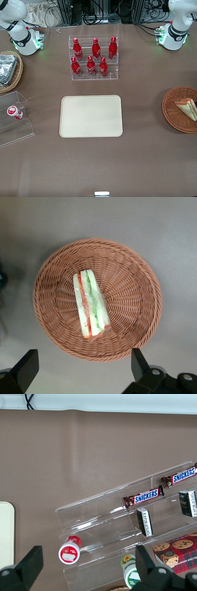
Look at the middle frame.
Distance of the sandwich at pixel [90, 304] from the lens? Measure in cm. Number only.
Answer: 33
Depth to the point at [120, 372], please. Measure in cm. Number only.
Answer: 47
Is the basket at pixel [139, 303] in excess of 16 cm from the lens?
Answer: yep
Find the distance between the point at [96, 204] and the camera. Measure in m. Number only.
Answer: 0.35
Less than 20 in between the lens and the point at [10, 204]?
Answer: yep
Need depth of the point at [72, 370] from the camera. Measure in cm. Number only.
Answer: 49
